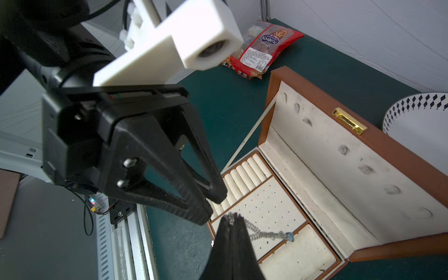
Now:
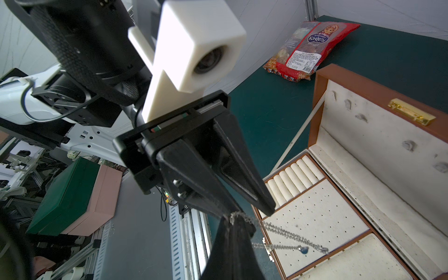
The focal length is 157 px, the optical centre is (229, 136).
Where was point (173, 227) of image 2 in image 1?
[102, 241]
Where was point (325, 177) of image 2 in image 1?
[272, 174]
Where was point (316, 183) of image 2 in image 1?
[264, 180]
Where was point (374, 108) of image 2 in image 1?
[319, 113]
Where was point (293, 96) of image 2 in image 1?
[245, 93]
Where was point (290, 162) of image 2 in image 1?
[241, 160]
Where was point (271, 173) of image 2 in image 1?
[223, 171]
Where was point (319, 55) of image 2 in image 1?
[270, 56]
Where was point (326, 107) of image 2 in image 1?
[276, 108]
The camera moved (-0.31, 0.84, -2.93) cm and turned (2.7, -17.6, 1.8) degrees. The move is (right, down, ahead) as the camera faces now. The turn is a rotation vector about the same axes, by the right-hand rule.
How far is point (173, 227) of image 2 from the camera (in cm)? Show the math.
In image 1: (102, 241)
Lens distortion: small, but non-square pixels can throw off triangulation
Estimated depth ≈ 49.0 cm
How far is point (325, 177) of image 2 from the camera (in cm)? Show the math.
In image 1: (272, 174)
Lens distortion: small
Without the rotation = (272, 174) rotated by (-2.7, 17.6, -1.8) degrees = (333, 186)
Shift in y = 186 - 177 = 9 px, too small to triangulate
Estimated depth ≈ 30.6 cm
